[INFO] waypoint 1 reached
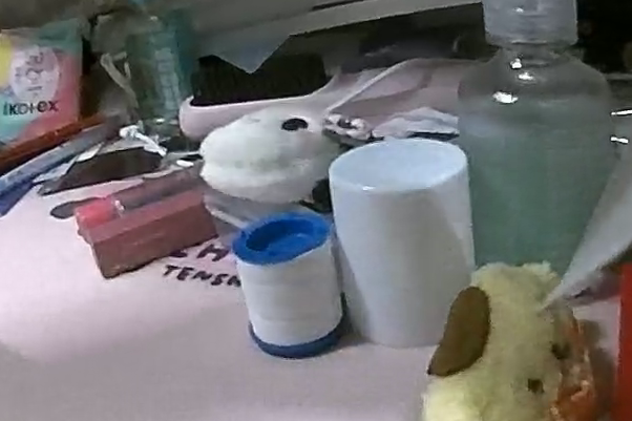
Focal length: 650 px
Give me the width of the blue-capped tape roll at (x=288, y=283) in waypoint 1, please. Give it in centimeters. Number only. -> 2.8
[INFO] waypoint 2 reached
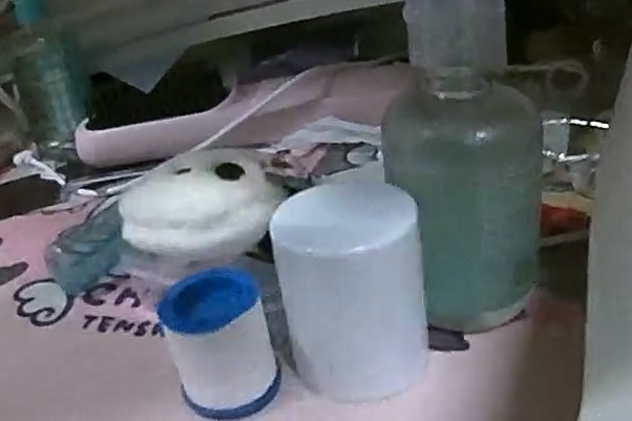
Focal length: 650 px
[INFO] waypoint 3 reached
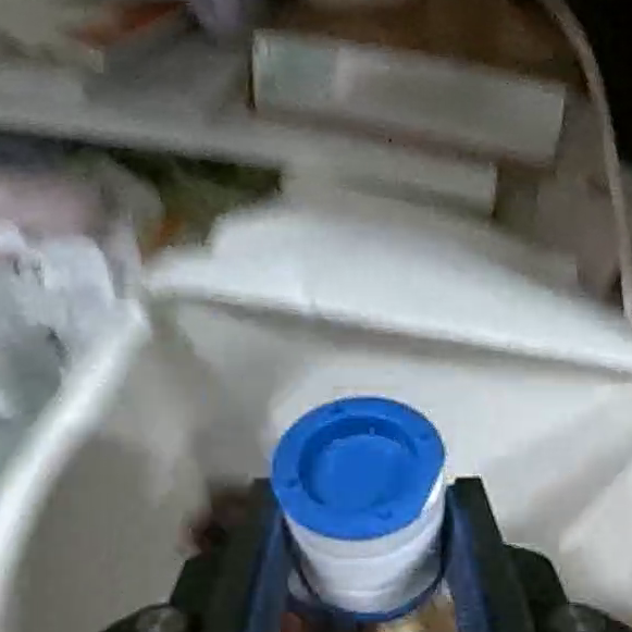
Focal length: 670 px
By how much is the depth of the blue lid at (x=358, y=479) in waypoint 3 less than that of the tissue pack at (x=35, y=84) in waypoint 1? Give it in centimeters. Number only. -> 30.6
